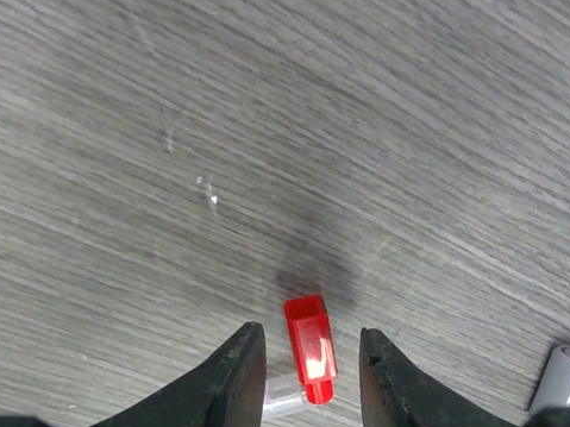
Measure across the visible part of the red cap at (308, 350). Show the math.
Real size: about 1.2 cm
Edges: (293, 354), (332, 346)
Size in pixels = sqrt((332 - 293)^2 + (354 - 346)^2) = 40 px
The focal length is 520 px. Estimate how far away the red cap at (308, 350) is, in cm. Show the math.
Distance from the camera = focal length * real size / size in pixels = 520 * 1.2 / 40 = 15.6 cm
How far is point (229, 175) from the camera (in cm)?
13.8
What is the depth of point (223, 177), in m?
0.14
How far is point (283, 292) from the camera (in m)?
0.15
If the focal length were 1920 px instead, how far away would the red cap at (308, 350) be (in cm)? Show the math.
Distance from the camera = focal length * real size / size in pixels = 1920 * 1.2 / 40 = 57.6 cm
